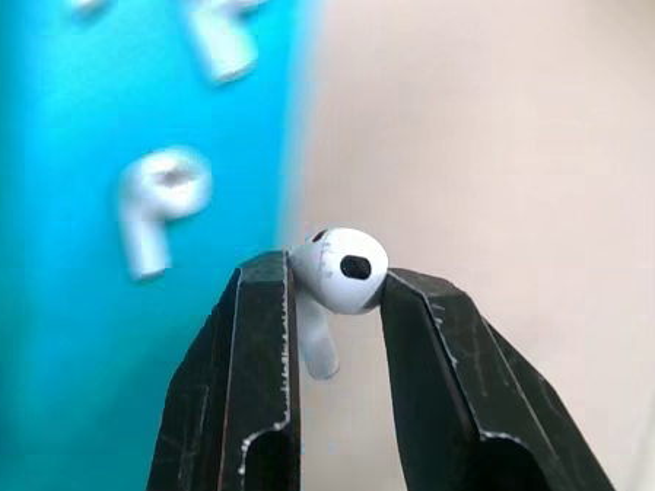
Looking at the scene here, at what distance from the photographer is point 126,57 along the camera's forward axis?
5.28 inches

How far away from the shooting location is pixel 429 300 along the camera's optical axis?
8.0 centimetres

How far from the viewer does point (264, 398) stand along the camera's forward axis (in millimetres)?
62

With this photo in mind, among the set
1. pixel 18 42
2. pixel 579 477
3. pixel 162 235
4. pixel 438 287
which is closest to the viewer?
pixel 579 477

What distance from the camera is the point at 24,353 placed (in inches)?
5.18

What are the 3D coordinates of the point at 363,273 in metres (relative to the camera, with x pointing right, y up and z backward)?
(0.006, -0.005, -0.097)

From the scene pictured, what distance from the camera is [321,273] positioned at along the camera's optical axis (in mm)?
96

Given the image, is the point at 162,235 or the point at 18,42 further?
the point at 162,235

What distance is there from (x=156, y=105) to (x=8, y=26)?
3.6 cm

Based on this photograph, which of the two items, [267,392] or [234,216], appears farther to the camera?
[234,216]

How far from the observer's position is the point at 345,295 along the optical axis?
96mm

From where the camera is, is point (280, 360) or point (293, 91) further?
point (293, 91)

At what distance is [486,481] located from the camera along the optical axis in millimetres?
65

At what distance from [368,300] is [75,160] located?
8.1 centimetres

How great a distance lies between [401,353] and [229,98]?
86 mm

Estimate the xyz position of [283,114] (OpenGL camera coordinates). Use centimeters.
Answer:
(-1.1, 3.4, -14.9)

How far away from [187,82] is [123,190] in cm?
3.1

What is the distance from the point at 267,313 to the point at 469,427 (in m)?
0.028

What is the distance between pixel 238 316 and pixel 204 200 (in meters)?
0.078

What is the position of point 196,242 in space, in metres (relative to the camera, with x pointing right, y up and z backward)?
(-0.034, 0.001, -0.147)

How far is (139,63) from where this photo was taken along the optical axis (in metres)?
0.136

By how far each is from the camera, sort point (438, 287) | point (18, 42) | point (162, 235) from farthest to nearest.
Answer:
point (162, 235) → point (18, 42) → point (438, 287)

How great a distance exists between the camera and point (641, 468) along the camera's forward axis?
0.232m
